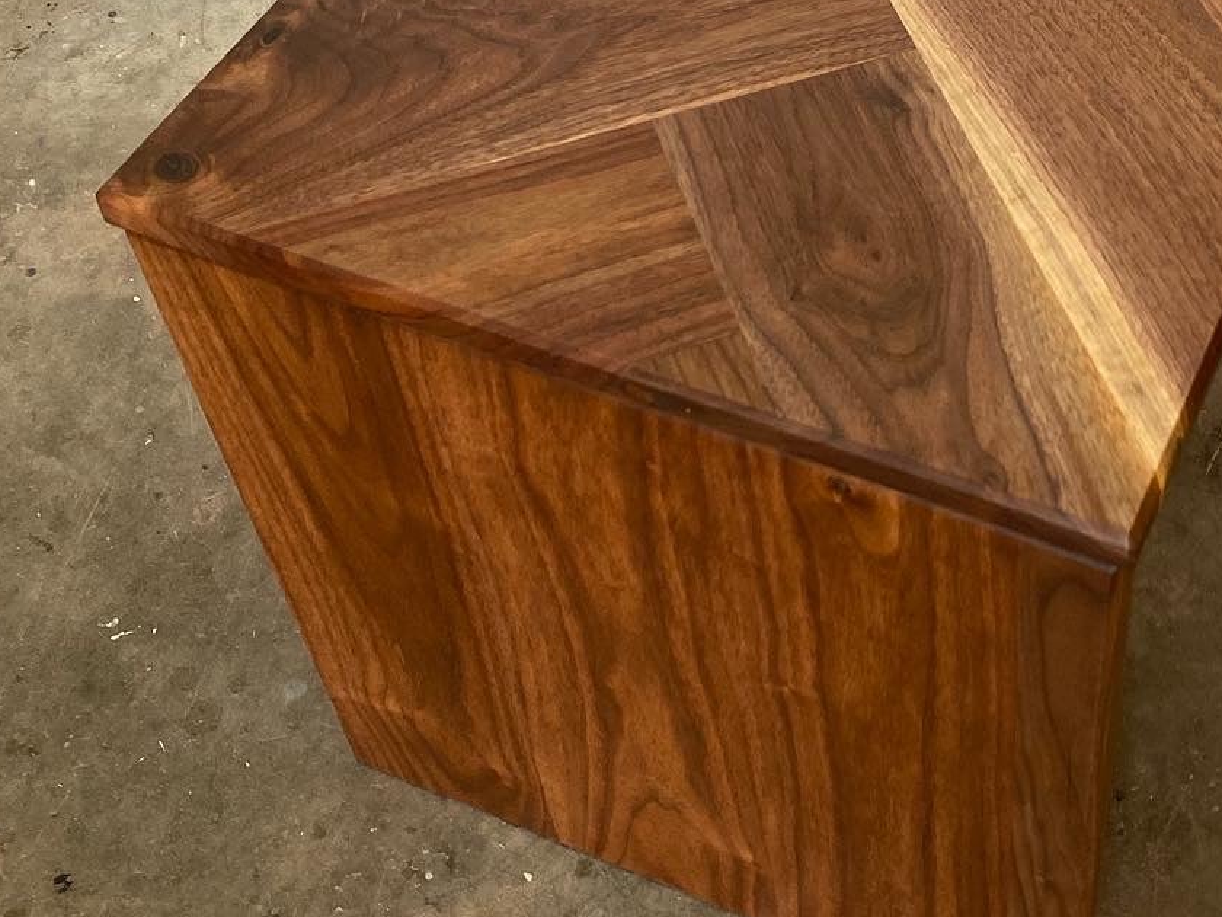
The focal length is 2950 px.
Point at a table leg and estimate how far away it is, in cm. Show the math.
Location: (677, 641)
Edge pixels: (136, 248), (1094, 869)
Size in the image = √((1094 - 136)² + (869 - 248)²) = 1142 px
Physical size ≈ 52.0 cm
Distance = focal length · physical size / size in the image = 2950 · 52.0 / 1142 = 134.3 cm
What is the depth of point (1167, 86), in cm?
132.8
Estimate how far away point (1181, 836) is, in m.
1.545
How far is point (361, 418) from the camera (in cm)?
131.7
